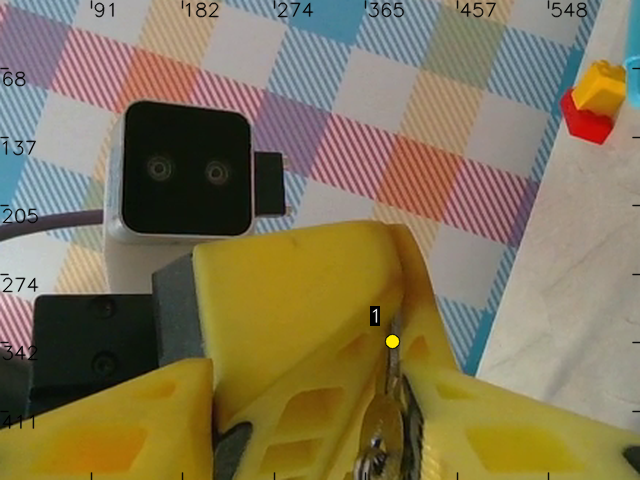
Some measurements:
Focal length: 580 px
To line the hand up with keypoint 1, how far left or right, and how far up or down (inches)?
Right by 0.6 in; up by 0.3 in.
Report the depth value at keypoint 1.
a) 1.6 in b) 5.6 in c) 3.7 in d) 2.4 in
c)
